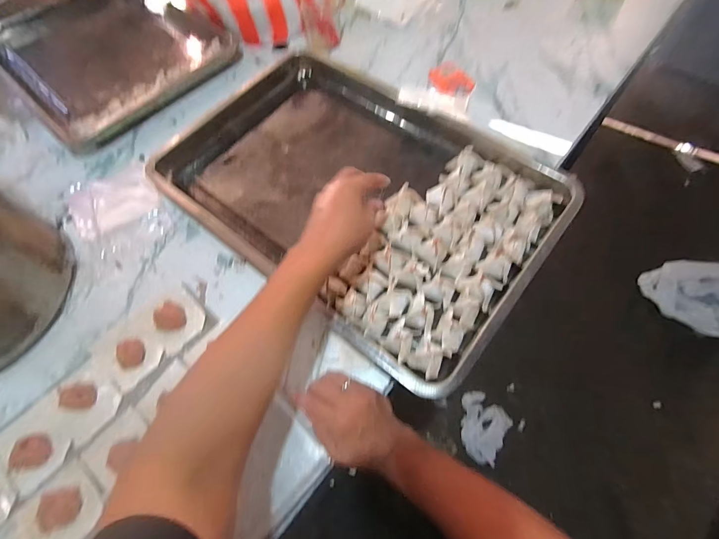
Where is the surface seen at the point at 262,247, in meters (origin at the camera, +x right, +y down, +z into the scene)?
(-0.152, -0.034, 0.544)

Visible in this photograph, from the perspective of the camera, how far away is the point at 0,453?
16.96 inches

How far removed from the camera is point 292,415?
435mm

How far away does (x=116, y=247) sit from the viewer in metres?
0.55

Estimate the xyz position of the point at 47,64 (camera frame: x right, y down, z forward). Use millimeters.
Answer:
(-811, -533, 907)

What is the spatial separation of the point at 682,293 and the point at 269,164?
4.398 ft

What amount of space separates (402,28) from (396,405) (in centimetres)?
99.6

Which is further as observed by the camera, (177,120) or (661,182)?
(661,182)

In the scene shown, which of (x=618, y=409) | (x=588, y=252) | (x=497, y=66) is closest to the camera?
(x=497, y=66)

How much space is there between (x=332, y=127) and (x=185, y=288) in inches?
15.05

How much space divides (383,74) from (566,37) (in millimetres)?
402

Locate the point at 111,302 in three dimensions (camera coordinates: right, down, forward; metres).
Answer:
(-0.369, 0.049, 0.520)

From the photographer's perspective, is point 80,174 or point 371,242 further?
point 80,174

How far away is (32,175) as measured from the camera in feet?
2.11

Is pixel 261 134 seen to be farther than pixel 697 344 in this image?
No

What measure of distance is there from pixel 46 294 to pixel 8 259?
7.1 cm

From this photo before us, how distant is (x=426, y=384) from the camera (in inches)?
16.27

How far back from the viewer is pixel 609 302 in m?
1.24

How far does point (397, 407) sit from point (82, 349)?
32.73 inches

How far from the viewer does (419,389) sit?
409mm

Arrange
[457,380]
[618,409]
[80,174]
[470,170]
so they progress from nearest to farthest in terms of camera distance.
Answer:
[457,380] < [470,170] < [80,174] < [618,409]

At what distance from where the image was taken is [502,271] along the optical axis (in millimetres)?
481

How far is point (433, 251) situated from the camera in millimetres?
491
